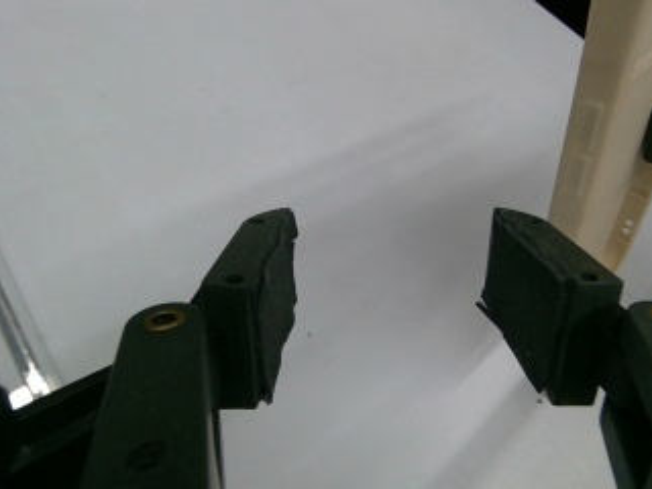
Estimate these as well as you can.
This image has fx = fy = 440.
- Compared with the surface at (569, 88), is the surface at (255, 157) closer to the camera?
- yes
- Compute the norm of the vector from the surface at (565, 45) to the surface at (569, 88). Roughly is fine. Reply in plain English.
- The distance is about 82 mm.
- Checking: how far is the surface at (43, 310) from my camera right now? Roughly is fine. Reply in plain English.
- 182 mm or so.
- Which is nearer to us in this shot, the surface at (565, 45) or the surface at (66, 345)? Reply in plain English.
- The surface at (66, 345) is closer.
